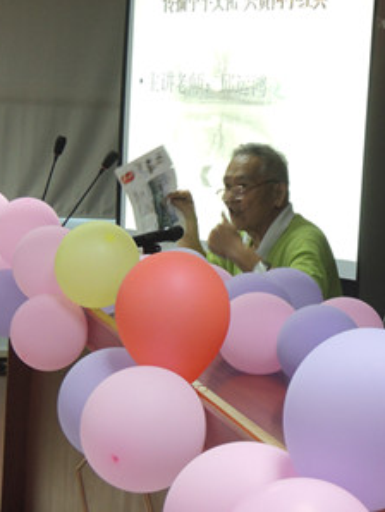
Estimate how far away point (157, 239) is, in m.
4.62
